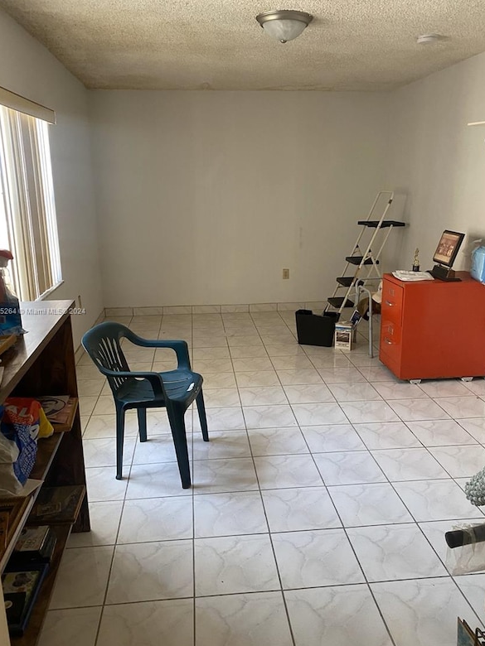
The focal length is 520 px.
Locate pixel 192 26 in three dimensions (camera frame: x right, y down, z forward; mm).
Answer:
(-270, -1607, 2782)

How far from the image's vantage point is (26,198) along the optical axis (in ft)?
9.91

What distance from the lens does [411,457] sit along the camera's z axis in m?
2.67

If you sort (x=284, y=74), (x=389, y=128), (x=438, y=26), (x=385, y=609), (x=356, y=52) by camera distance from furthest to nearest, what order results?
(x=389, y=128), (x=284, y=74), (x=356, y=52), (x=438, y=26), (x=385, y=609)

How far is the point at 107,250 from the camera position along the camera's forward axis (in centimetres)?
519

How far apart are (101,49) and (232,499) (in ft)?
9.36

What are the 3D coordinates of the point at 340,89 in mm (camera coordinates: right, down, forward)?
(928, -2223, 4882)

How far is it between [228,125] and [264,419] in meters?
3.14

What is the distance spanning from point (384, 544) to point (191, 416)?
4.74 ft

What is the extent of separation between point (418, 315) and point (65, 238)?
2569mm

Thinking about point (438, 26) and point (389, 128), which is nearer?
point (438, 26)

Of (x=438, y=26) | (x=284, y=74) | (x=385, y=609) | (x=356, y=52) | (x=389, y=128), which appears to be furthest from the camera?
(x=389, y=128)

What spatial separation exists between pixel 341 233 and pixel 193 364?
90.4 inches

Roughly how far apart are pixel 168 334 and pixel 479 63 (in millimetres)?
3226

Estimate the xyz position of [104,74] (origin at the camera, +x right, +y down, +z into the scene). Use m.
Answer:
(-1.09, -1.98, 4.09)

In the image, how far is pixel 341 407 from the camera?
3.25 meters

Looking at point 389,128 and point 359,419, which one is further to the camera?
point 389,128

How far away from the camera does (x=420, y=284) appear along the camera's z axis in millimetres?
3426

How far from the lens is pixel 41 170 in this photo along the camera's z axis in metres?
3.34

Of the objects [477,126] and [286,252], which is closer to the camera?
[477,126]

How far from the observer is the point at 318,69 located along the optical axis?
394 cm

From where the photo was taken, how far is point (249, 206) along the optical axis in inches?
205

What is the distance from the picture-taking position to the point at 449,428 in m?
2.97
